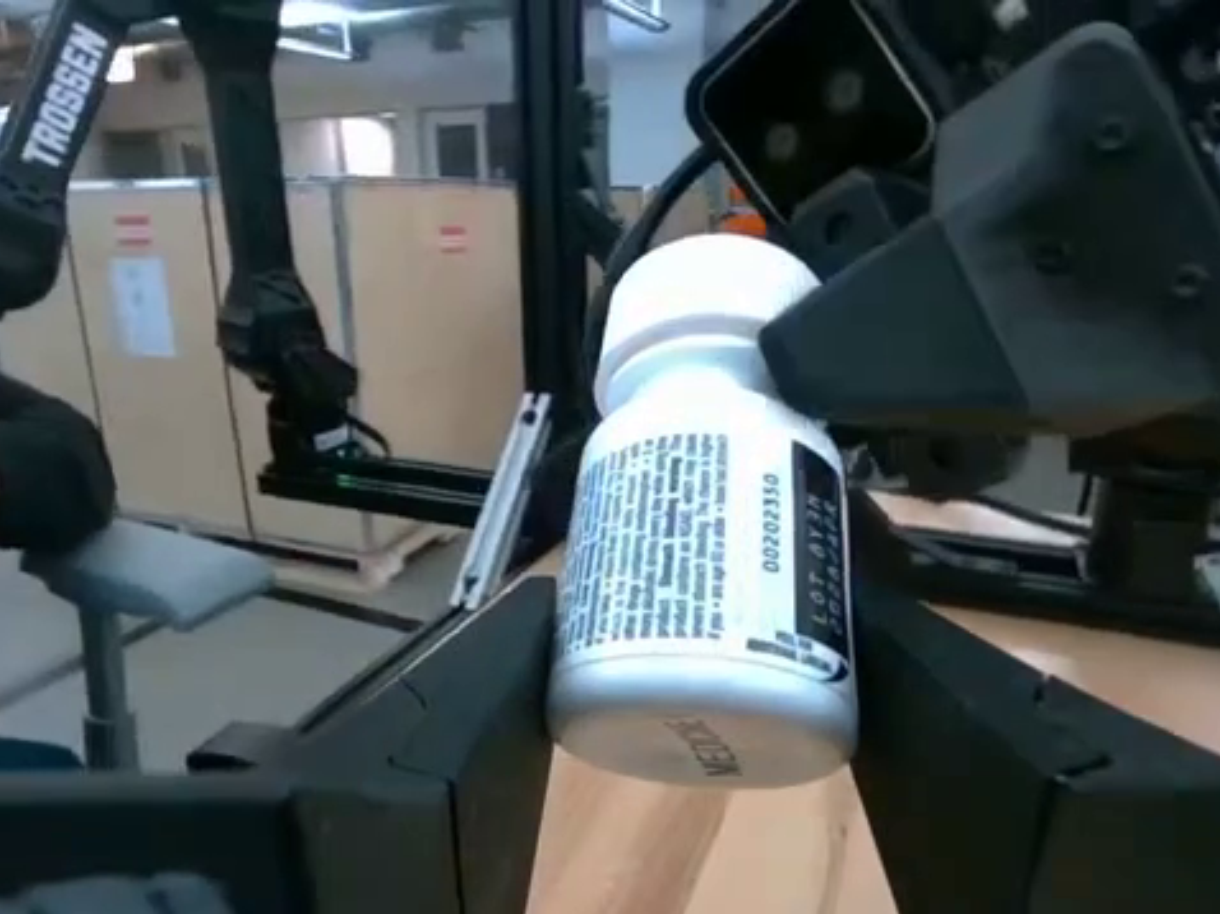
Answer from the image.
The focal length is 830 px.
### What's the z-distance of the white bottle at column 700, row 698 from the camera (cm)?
8.1 centimetres

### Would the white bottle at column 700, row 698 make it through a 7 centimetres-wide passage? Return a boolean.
true

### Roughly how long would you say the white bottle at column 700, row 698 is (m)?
0.074 metres

